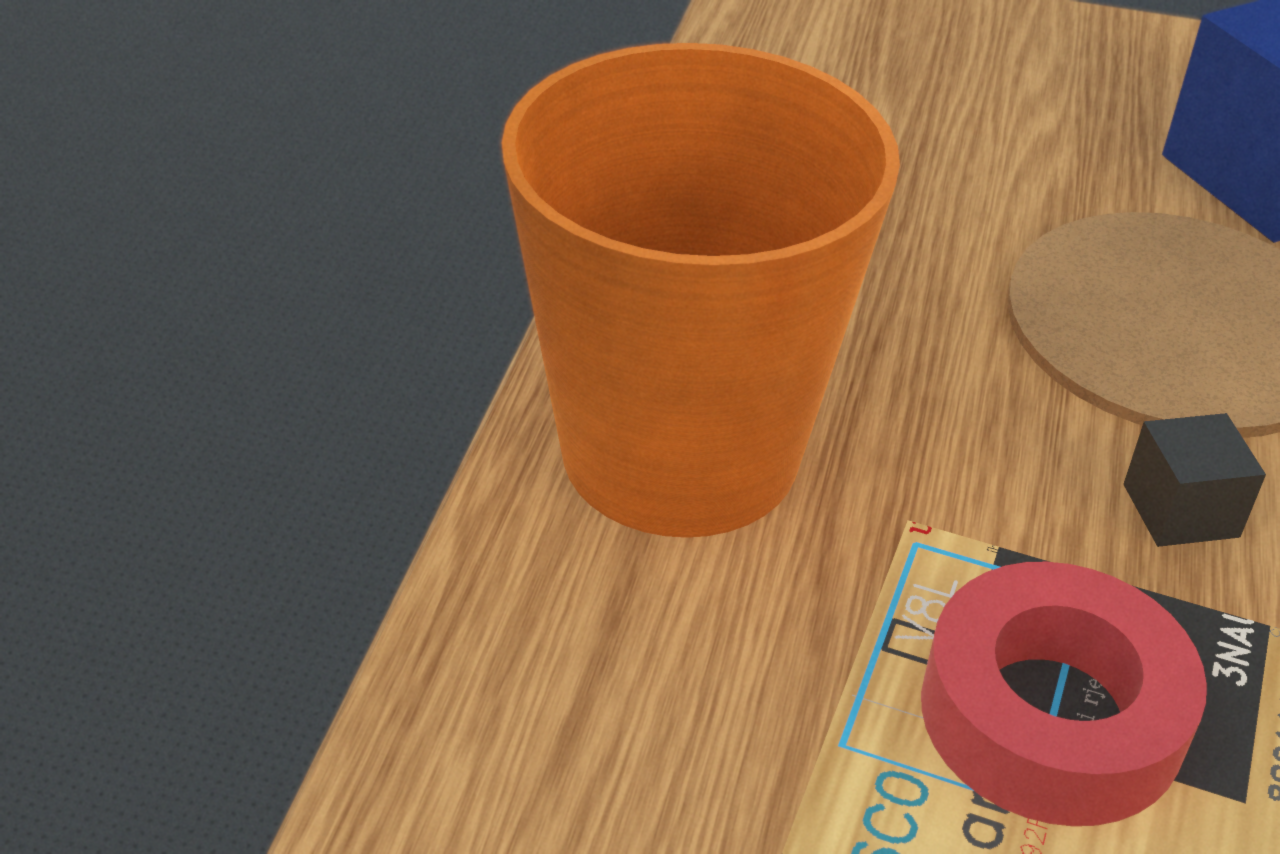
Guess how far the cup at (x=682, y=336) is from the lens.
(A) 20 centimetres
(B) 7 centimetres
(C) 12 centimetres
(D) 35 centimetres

D

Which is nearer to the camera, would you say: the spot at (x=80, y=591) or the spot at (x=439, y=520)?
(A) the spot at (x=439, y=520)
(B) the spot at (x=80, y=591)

A

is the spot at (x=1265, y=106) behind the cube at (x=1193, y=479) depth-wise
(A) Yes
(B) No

A

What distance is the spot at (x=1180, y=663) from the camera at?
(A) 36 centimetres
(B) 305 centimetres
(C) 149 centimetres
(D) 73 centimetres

A

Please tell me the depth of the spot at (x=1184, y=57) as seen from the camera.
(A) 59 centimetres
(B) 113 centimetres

A

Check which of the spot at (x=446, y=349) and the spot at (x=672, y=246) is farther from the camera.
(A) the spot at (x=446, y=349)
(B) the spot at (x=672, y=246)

A

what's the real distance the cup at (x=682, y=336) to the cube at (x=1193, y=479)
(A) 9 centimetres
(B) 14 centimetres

B

